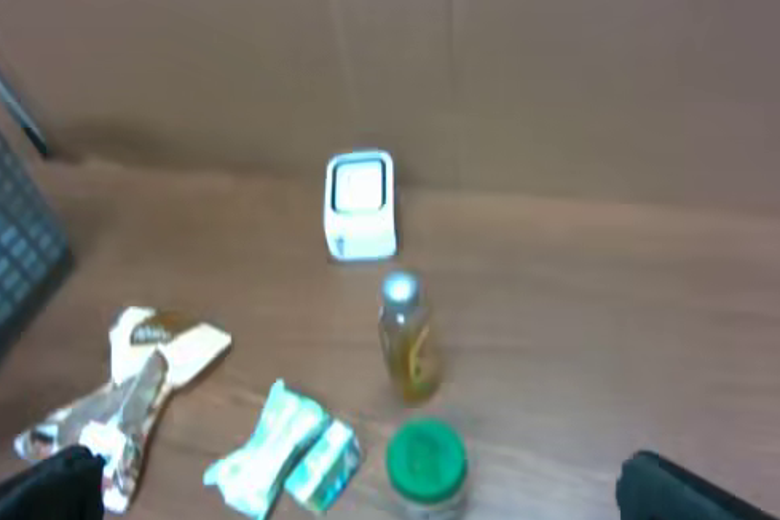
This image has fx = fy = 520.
### Gripper fingertips to the green-lidded jar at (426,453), straight line: at most 80 centimeters?
1) No
2) Yes
2)

### Is the bottle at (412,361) more than 80 centimeters from the gripper's fingertips in a straight line?
1) No
2) Yes
1)

